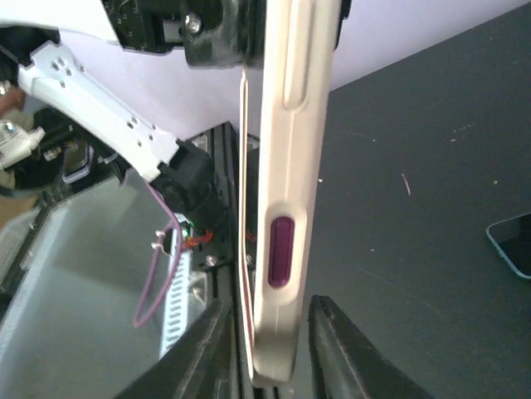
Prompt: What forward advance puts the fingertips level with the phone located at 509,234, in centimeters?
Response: Estimated 23.0 cm.

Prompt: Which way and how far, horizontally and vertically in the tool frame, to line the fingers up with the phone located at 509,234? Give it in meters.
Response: Move 0.261 m right and 0.113 m down.

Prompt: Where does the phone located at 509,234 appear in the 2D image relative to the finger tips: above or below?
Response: The phone located at 509,234 appears above the finger tips in the 2D image.

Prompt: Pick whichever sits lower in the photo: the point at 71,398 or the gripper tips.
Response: The point at 71,398 is lower in the photo.

